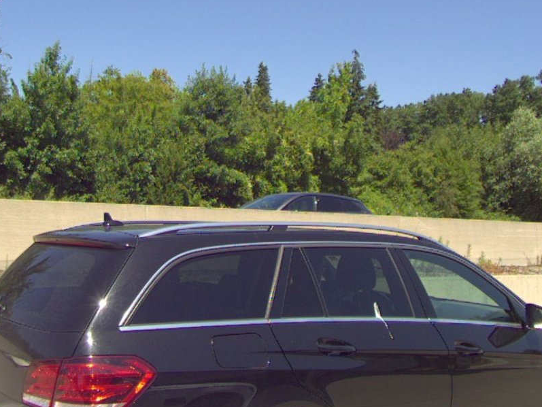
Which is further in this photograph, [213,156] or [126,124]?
[213,156]

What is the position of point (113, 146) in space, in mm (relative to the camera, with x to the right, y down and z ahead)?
(-8305, -2911, 34606)

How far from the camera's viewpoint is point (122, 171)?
35.2m

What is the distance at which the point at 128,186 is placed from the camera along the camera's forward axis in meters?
34.3

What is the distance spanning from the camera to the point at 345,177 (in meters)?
42.6

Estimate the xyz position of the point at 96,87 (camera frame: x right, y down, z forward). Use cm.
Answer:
(-1476, -949, 5561)

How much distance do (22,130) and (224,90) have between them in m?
12.6

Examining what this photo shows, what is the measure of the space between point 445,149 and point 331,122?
8.18m

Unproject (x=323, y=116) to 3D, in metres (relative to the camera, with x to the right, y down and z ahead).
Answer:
(3.81, -6.49, 53.56)

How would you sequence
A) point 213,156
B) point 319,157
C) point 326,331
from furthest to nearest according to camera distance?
point 319,157
point 213,156
point 326,331

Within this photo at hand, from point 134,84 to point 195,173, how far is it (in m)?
22.5

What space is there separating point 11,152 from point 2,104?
2.40 metres

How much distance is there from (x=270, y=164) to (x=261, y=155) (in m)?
0.70

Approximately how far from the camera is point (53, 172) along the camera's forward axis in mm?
31772

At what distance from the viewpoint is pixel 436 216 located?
14.1m

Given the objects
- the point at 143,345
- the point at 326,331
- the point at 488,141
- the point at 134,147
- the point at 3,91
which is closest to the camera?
the point at 143,345

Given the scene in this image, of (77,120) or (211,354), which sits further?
(77,120)

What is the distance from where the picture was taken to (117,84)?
182 feet

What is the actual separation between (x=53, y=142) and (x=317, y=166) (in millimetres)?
18877

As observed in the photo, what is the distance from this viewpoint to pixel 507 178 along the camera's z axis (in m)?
55.4

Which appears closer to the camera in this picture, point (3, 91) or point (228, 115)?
point (3, 91)

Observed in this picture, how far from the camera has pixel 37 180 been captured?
29736 millimetres

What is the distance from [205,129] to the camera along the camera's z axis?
36.2m
